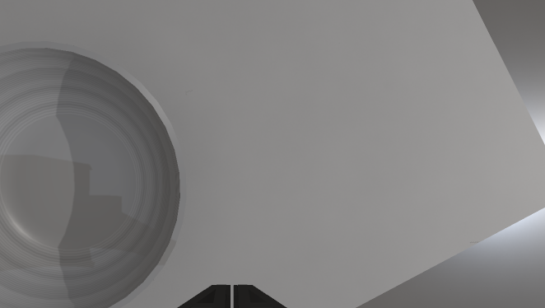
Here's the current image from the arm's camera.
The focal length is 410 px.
The spot at (481,115) sits 23.1 cm from the camera.
Straight-line distance, the spot at (397,198) to the spot at (246,93): 10.0 cm.
distance from the spot at (182,180) to the spot at (481,115) is roughly 16.3 cm
